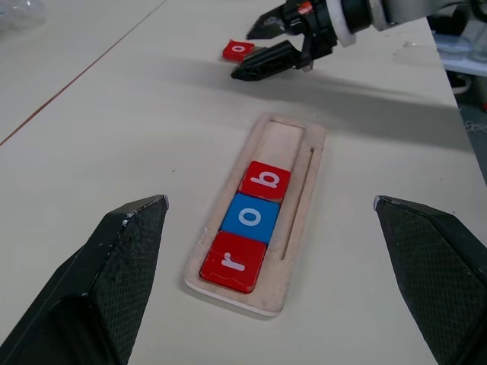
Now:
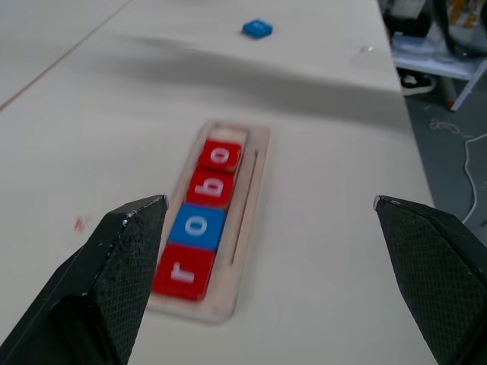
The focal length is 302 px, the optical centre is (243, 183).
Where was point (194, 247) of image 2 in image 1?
[244, 239]
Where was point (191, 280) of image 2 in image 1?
[241, 271]
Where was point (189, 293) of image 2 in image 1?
[238, 284]
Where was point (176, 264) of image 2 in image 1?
[227, 253]
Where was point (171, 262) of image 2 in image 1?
[222, 252]
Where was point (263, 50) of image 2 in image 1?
hidden
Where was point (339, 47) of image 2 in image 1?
[381, 41]
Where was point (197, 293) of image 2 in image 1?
[247, 285]
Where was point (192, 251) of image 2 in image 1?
[242, 243]
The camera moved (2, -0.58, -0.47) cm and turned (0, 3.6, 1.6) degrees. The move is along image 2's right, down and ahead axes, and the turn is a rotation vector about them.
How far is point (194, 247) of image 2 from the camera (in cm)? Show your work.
Same point in image 1: (244, 239)
Lens distortion: small
Corrected for the turn = (244, 239) rotated by (0, -3.6, -1.6) degrees = (227, 239)
Parallax in x = 227 - 194 = 33 px
Pixels from centre = 227 - 243 = -16 px
Depth = (focal length * move right - pixels from centre * move ahead) / parallax = (302 * 2 - (-16) * (-0.47)) / 33 = (604 - 7.52) / 33 = 596.48 / 33 = 18.1 cm
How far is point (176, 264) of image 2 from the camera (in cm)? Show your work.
Same point in image 1: (227, 253)
Lens distortion: small
Corrected for the turn = (227, 253) rotated by (0, -3.6, -1.6) degrees = (210, 254)
Parallax in x = 210 - 176 = 34 px
Pixels from centre = 210 - 243 = -33 px
Depth = (focal length * move right - pixels from centre * move ahead) / parallax = (302 * 2 - (-33) * (-0.47)) / 34 = (604 - 15.51) / 34 = 588.49 / 34 = 17.3 cm
